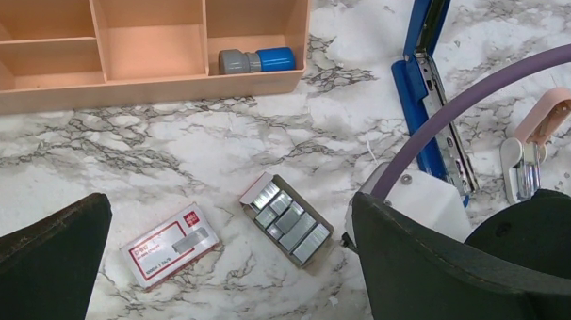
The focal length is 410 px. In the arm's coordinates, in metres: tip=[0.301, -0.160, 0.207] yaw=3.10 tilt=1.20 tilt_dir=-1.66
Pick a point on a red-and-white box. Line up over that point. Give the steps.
Red-and-white box: at (177, 242)
Going straight down, the gripper lands at: (207, 248)
Error right in the picture ≈ -0.023 m
Error up in the picture ≈ 0.004 m
Picture right, in the arm's axes = (cos(yaw), sin(yaw)) = (cos(3.10), sin(3.10)) = (-0.999, 0.042)
Picture up, in the arm's axes = (-sin(yaw), cos(yaw)) = (-0.042, -0.999)
Move = error right · picture right + error up · picture up = -0.023 · (-0.999, 0.042) + 0.004 · (-0.042, -0.999) = (0.023, -0.005) m
New position = tip + move = (0.301, -0.160) + (0.023, -0.005) = (0.324, -0.165) m
Length of the move = √(0.023² + (-0.005)²) = 0.024 m
Already lined up (within 0.02 m)? 0.024 ≥ 0.02, so no
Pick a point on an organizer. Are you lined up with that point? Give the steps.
Organizer: at (11, 32)
Going straight down, the gripper lands at: (207, 248)
Error right in the picture ≈ -0.165 m
Error up in the picture ≈ 0.167 m
Picture right, in the arm's axes = (cos(yaw), sin(yaw)) = (cos(3.10), sin(3.10)) = (-0.999, 0.042)
Picture up, in the arm's axes = (-sin(yaw), cos(yaw)) = (-0.042, -0.999)
Move = error right · picture right + error up · picture up = -0.165 · (-0.999, 0.042) + 0.167 · (-0.042, -0.999) = (0.158, -0.174) m
New position = tip + move = (0.301, -0.160) + (0.158, -0.174) = (0.459, -0.334) m
Length of the move = √(0.158² + (-0.174)²) = 0.235 m
Lined up (within 0.02 m)? 0.235 ≥ 0.02, so no
